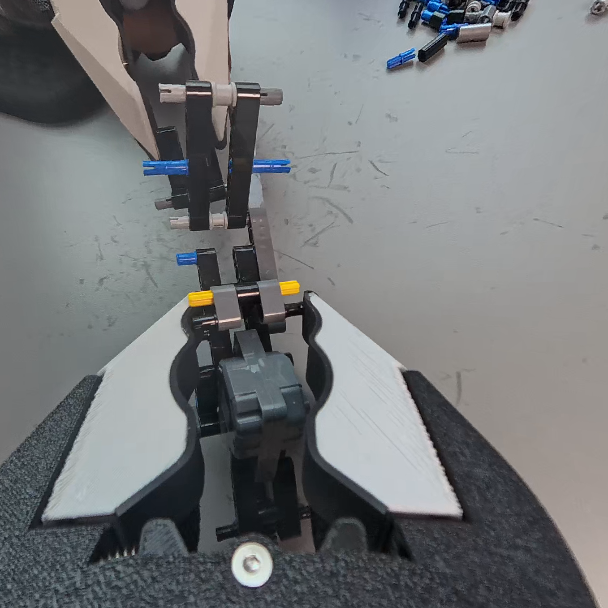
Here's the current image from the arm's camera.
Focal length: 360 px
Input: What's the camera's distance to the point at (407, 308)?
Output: 18.1 cm
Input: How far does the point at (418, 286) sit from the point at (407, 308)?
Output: 1.3 cm
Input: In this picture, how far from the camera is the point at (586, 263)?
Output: 18.2 cm
